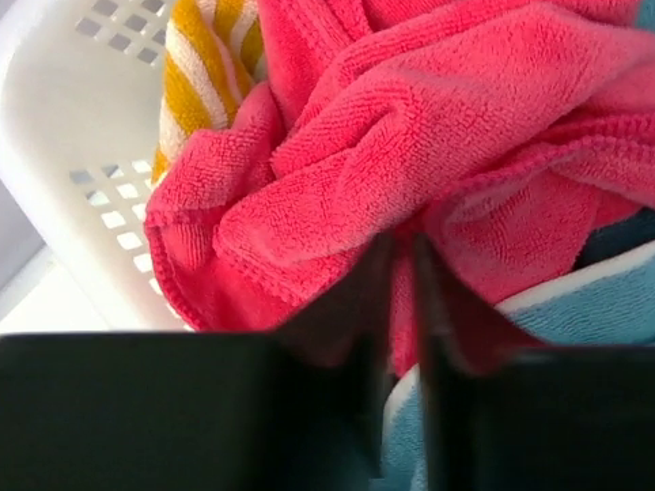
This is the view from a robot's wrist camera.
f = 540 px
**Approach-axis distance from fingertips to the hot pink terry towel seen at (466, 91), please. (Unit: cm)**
2.0 cm.

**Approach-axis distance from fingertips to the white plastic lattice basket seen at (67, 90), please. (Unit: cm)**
6.8 cm.

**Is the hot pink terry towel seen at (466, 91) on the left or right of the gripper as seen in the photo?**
Right.

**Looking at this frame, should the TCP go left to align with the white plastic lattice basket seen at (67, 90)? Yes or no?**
Yes.

